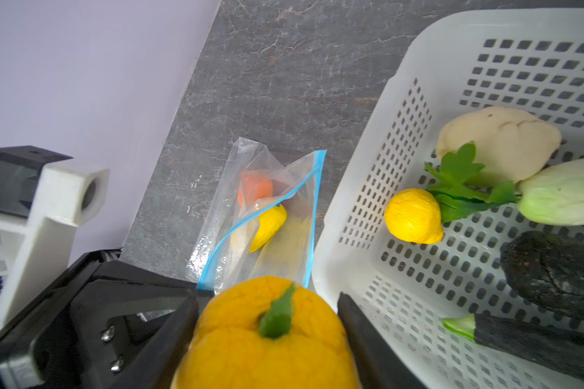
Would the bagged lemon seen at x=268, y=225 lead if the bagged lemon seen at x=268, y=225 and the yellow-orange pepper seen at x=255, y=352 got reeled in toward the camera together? No
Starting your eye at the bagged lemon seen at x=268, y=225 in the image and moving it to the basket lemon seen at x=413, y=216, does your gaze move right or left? Right
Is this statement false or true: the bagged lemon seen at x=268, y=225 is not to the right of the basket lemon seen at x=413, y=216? True
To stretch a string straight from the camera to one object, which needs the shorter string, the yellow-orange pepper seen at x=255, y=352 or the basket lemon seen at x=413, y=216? The yellow-orange pepper
